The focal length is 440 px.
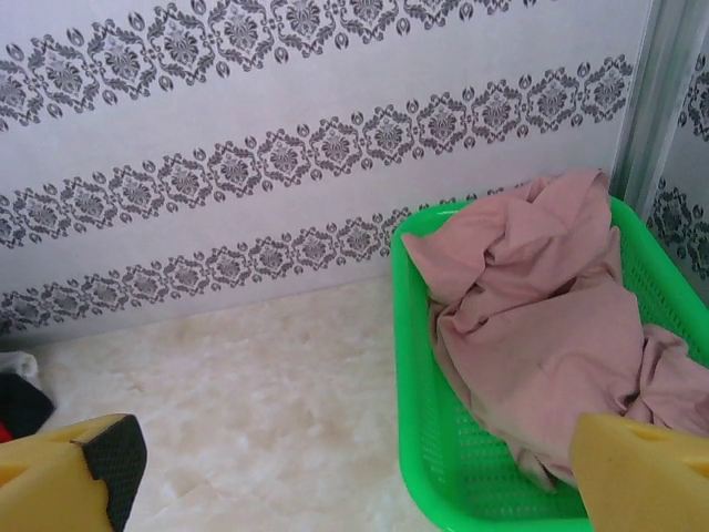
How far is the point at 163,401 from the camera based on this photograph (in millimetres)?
531

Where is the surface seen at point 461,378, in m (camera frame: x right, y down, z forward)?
(0.108, 0.109, 0.441)

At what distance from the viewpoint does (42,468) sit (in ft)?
0.222

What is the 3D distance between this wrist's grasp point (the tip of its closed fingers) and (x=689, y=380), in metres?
0.336

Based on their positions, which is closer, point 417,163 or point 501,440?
point 501,440

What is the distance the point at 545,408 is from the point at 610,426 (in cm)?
30.8

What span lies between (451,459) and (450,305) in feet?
0.562

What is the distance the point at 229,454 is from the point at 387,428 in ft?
0.559

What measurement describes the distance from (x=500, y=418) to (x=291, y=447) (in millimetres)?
214

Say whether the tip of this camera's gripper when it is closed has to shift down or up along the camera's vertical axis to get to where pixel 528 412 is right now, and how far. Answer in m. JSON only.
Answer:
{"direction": "down", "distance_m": 0.083}

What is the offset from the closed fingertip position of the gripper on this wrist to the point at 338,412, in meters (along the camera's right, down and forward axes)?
(-0.018, 0.119, 0.379)

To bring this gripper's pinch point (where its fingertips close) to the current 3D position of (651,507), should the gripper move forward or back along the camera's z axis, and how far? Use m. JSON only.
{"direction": "back", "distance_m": 0.024}

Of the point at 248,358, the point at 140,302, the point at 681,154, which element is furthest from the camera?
the point at 140,302

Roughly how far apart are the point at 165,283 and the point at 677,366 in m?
0.572

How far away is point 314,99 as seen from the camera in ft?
1.471

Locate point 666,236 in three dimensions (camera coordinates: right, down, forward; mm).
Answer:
(362, -40, 500)

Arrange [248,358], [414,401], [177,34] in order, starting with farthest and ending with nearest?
[248,358] → [177,34] → [414,401]

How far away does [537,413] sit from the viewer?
14.11 inches

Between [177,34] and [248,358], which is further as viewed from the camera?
[248,358]

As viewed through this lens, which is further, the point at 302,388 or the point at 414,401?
the point at 302,388

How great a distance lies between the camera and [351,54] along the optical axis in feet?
1.387

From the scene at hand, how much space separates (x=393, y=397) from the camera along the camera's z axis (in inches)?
18.65

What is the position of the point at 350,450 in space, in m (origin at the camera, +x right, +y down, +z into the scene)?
(-0.004, 0.182, 0.440)

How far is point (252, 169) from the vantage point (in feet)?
1.623

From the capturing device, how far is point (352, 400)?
0.480 metres

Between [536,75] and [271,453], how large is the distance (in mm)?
480

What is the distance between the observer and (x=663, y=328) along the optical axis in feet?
1.221
